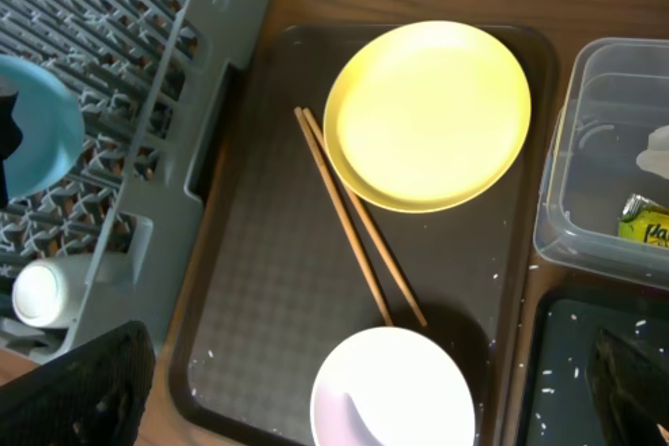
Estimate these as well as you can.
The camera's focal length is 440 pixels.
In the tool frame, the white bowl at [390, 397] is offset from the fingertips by 2.0 cm to the right, 21.3 cm down and 17.9 cm forward.
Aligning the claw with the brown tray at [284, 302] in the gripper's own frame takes 7.5 cm to the left and 18.3 cm down.
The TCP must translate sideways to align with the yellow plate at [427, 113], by 5.6 cm to the right.
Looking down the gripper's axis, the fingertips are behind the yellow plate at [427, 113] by 33.6 cm.
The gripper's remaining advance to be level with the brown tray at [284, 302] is 25.9 cm.
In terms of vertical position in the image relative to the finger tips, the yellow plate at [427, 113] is further up.
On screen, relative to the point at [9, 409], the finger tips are higher.
